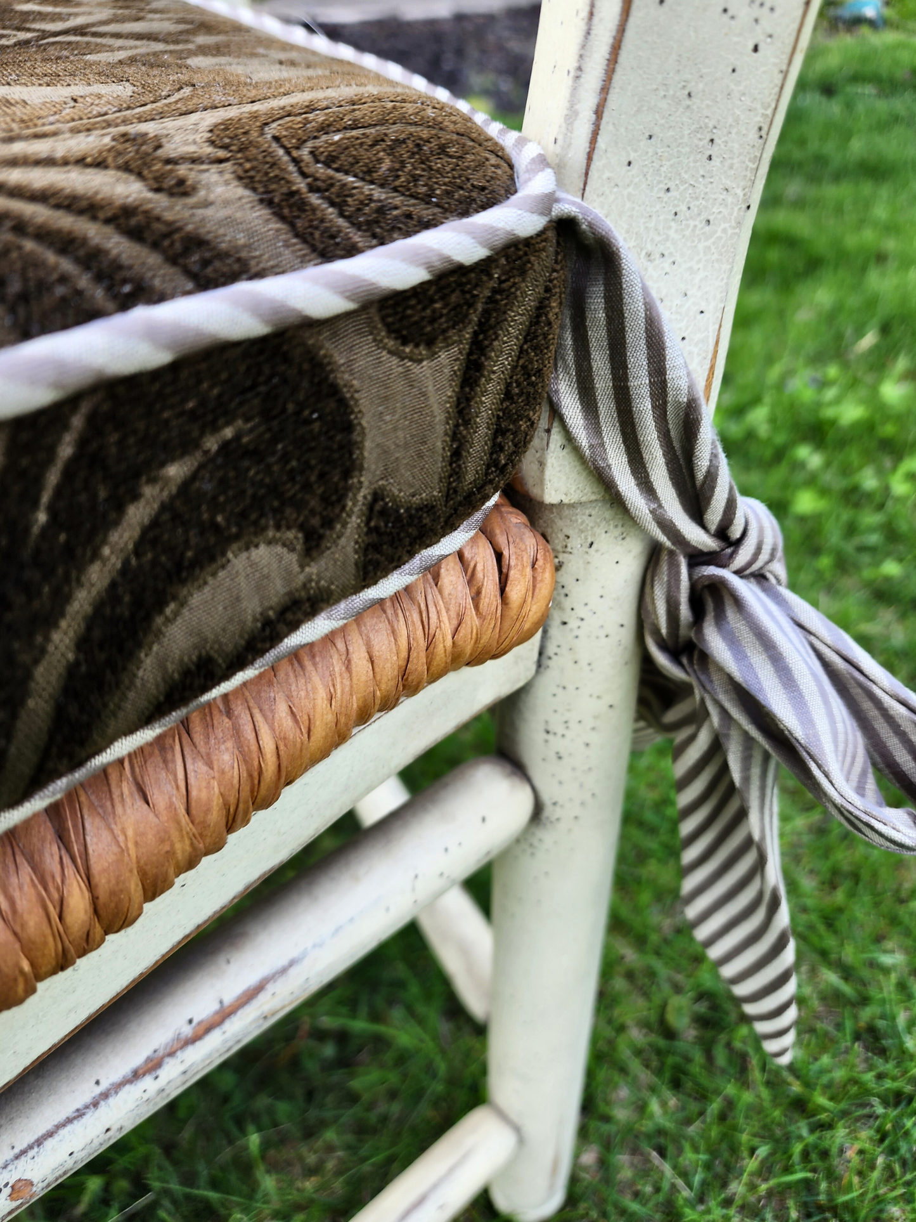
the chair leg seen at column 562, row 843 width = 4.4 centimeters
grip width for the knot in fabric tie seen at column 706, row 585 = 3.7 centimeters
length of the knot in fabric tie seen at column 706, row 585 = 6.7 centimeters
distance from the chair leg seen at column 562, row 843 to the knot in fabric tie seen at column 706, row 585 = 14.2 centimeters
